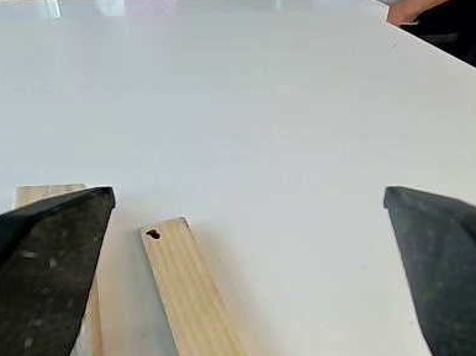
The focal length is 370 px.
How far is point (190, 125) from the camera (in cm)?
29.4
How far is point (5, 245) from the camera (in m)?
0.065
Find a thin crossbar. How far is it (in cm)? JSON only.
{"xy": [202, 339], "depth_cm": 14.5}
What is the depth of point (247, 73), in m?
0.376
